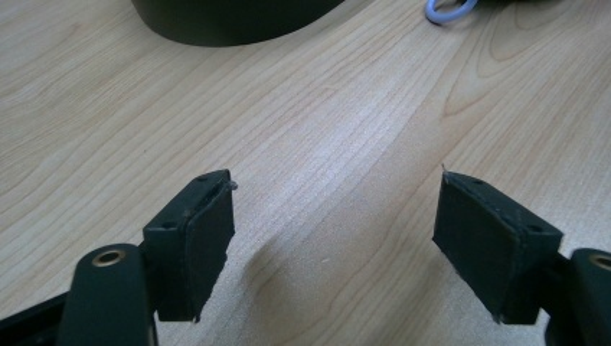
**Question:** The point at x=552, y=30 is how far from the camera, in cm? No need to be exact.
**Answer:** The depth is 16 cm.

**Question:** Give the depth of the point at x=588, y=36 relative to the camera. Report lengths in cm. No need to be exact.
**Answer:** Its depth is about 16 cm.

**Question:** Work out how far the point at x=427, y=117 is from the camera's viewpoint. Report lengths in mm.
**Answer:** Estimated at 139 mm.

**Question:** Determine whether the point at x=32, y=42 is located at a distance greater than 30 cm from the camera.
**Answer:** No.

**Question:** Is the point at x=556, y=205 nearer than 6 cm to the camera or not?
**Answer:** No.

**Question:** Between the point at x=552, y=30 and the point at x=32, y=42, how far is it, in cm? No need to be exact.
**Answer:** They're about 30 cm apart.

